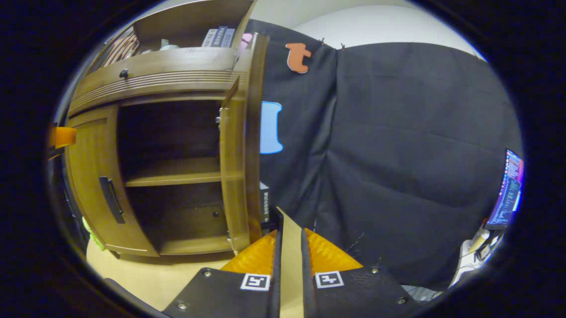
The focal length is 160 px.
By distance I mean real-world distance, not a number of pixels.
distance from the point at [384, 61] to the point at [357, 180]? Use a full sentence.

The vector from the point at [384, 61] to the point at [357, 180] has a length of 34.9 inches.

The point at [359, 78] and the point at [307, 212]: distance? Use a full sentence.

The distance of the point at [359, 78] from the point at [307, 212] is about 41.6 inches.

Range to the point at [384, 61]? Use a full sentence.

The z-distance from the camera to the point at [384, 61] is 26.4 inches.

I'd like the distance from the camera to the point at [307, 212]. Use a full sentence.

The camera depth at the point at [307, 212] is 38.7 inches.

